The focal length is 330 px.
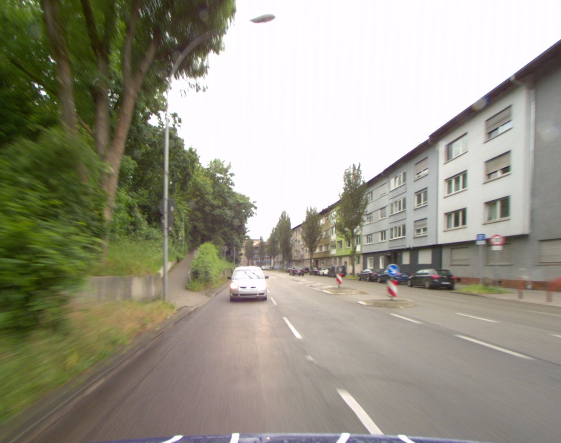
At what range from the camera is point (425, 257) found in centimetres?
3446

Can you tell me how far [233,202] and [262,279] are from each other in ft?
85.0

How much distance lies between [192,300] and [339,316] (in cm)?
750

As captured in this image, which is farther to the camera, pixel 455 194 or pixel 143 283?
pixel 455 194

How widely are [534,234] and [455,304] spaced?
12476 mm

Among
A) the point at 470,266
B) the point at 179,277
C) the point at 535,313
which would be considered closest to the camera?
the point at 535,313

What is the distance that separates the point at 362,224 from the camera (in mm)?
44208

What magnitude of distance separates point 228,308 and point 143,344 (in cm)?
629

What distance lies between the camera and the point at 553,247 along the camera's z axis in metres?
20.9

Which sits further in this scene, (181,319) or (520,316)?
(520,316)

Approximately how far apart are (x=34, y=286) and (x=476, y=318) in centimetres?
1075

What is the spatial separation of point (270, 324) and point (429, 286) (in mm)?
18646

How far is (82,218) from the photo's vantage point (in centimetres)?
804

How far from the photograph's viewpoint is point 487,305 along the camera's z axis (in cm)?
1367

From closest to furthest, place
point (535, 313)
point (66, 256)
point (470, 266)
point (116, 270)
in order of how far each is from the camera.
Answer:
point (66, 256)
point (116, 270)
point (535, 313)
point (470, 266)

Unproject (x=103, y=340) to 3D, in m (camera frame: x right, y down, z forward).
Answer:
(-3.01, 1.97, 4.89)

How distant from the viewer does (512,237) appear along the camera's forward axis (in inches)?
935

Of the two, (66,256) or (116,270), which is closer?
(66,256)

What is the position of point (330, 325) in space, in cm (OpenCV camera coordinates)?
(126, 278, 857)

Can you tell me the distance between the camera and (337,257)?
63093mm

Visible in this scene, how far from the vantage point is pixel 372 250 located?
47.0 m

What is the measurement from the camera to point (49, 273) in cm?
394

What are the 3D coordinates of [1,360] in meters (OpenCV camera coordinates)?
(-3.47, 1.68, 3.38)
